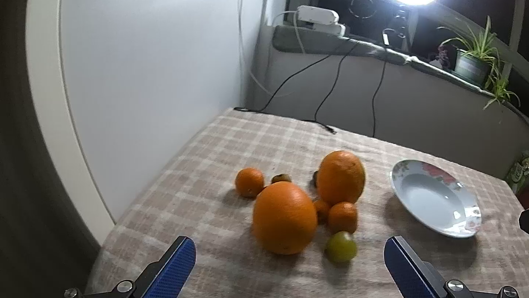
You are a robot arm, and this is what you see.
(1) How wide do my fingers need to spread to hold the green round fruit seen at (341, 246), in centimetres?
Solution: ~3.2 centimetres
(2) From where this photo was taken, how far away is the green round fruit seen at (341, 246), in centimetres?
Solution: ~21.7 centimetres
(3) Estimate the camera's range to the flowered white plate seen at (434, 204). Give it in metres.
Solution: ~0.315 metres
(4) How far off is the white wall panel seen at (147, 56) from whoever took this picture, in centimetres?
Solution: ~22.0 centimetres
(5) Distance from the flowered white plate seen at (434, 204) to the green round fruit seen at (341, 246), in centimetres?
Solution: ~21.0 centimetres
